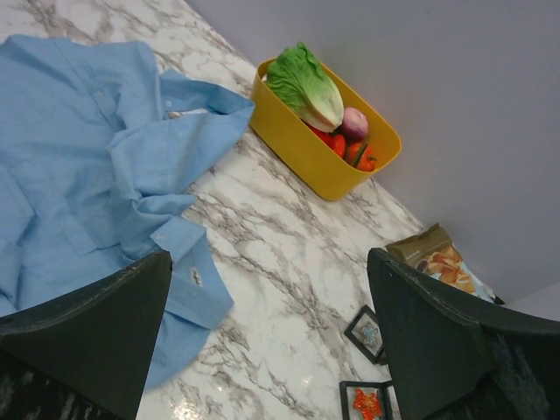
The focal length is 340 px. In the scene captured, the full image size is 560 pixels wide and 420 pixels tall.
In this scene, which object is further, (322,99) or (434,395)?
(322,99)

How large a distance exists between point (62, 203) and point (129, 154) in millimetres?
139

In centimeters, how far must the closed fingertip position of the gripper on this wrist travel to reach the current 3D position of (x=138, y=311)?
5.6

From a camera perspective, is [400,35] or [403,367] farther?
[400,35]

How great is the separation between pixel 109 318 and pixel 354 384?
496mm

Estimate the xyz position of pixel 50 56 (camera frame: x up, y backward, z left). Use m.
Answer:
(0.276, -0.602, 0.412)

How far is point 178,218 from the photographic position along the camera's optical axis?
461 mm

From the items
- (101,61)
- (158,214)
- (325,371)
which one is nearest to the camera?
(158,214)

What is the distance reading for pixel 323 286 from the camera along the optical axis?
586 mm

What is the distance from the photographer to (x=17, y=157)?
1.593 feet

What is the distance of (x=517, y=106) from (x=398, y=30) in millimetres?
251

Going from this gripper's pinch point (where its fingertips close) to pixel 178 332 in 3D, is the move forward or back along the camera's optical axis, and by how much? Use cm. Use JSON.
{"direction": "forward", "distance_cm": 28.8}

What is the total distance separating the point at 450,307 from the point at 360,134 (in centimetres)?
67.8

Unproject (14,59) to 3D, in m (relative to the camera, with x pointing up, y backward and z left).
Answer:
(0.259, -0.579, 0.457)

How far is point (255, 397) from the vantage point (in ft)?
1.47

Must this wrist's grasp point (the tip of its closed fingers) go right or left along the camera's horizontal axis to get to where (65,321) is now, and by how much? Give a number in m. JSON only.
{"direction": "left", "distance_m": 0.043}

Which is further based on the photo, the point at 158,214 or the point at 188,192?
the point at 188,192

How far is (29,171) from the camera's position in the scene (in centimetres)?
48.2

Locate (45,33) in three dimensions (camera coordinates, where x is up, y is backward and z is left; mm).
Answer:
(340, -649, 452)

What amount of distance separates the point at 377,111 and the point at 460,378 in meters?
0.74

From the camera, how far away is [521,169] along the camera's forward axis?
0.62 metres

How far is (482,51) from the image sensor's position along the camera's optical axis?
0.57 m

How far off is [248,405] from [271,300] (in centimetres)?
14.9

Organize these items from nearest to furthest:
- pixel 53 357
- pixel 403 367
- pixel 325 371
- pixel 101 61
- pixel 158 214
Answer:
pixel 53 357
pixel 403 367
pixel 158 214
pixel 325 371
pixel 101 61

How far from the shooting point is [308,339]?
52.2 cm

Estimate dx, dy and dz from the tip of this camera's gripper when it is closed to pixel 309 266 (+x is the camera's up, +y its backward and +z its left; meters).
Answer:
(-0.075, -0.448, -0.053)

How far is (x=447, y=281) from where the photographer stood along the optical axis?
2.089 ft
